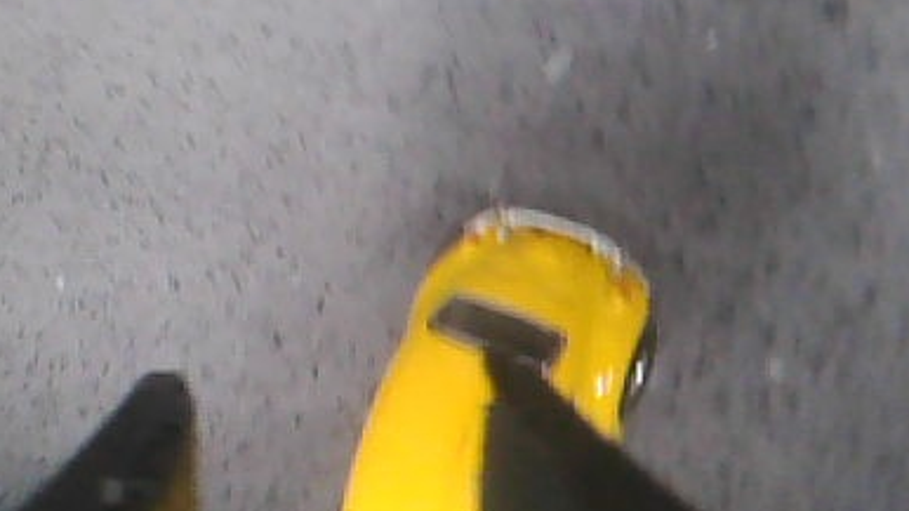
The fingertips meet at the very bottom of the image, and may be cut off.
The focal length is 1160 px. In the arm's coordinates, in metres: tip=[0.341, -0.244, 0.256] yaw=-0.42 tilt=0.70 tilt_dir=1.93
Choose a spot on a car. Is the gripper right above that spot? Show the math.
Car: at (531, 286)
Where the gripper would land: (647, 423)
Error right in the picture ≈ -0.016 m
Error up in the picture ≈ 0.026 m
Picture right, in the arm's axes = (cos(yaw), sin(yaw)) = (cos(-0.42), sin(-0.42)) = (0.913, -0.408)
Picture up, in the arm's axes = (-sin(yaw), cos(yaw)) = (0.408, 0.913)
Move = error right × picture right + error up × picture up = -0.016 × (0.913, -0.408) + 0.026 × (0.408, 0.913) = (-0.004, 0.030) m
Goal = tip + move = (0.341, -0.244) + (-0.004, 0.030) = (0.337, -0.214) m
Distance to move = √((-0.004)² + 0.030²) = 0.030 m
Lined up (within 0.02 m)? 0.030 ≥ 0.02, so no
